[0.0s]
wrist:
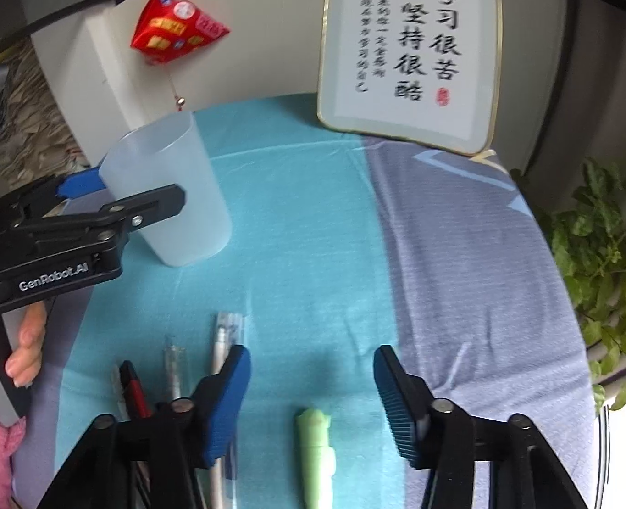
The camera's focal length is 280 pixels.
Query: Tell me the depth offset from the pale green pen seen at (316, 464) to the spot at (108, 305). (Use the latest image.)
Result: Behind the pale green pen seen at (316, 464), at a greater camera distance, sits the spot at (108, 305), by 0.081m.
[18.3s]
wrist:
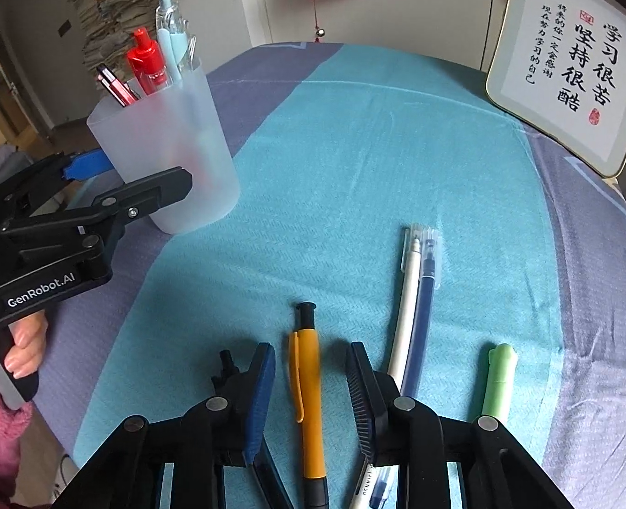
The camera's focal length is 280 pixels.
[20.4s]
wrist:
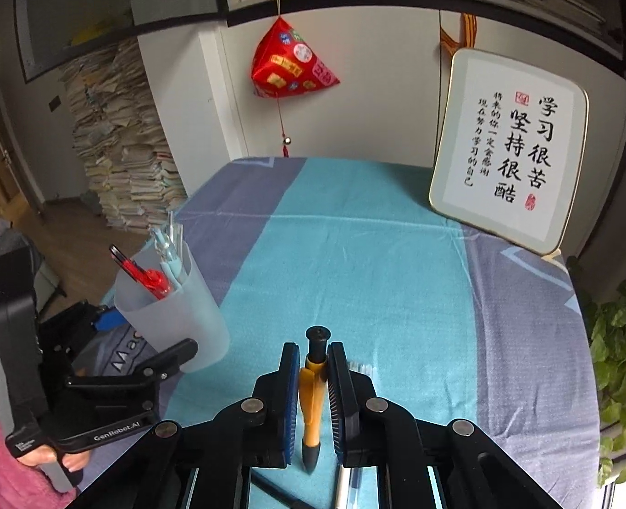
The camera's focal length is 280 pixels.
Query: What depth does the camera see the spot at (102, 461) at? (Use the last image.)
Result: The scene depth at the spot at (102, 461) is 0.148m.
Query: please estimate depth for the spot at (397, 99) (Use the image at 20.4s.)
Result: Looking through the camera, the spot at (397, 99) is about 0.551m away.
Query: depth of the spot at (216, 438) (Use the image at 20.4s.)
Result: The distance from the camera to the spot at (216, 438) is 0.056m.
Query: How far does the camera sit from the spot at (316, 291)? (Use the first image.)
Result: Relative to the camera, the spot at (316, 291) sits at a depth of 0.178m.
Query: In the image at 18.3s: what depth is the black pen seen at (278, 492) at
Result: The depth of the black pen seen at (278, 492) is 0.086m.
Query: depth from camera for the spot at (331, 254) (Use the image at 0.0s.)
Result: The spot at (331, 254) appears at a camera distance of 0.194m.
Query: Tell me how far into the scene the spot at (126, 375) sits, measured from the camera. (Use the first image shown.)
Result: The distance from the camera to the spot at (126, 375) is 0.136m.
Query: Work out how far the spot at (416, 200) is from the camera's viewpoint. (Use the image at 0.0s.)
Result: Along the camera's viewing axis, the spot at (416, 200) is 0.220m out.
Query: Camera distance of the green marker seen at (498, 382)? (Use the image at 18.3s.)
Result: The green marker seen at (498, 382) sits 0.098m from the camera.
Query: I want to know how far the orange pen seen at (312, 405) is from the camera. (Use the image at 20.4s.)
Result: The z-distance from the camera to the orange pen seen at (312, 405) is 0.114m.
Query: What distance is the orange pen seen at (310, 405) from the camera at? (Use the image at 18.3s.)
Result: The orange pen seen at (310, 405) is at a depth of 0.107m.
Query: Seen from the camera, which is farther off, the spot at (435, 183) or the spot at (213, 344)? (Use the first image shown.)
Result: Of the spot at (435, 183) and the spot at (213, 344), the one sitting further away is the spot at (435, 183).
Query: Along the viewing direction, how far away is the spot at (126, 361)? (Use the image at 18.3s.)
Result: In camera coordinates, the spot at (126, 361) has a depth of 0.127m.
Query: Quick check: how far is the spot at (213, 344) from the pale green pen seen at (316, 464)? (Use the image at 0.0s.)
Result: The segment joining the spot at (213, 344) and the pale green pen seen at (316, 464) has a length of 0.093m.
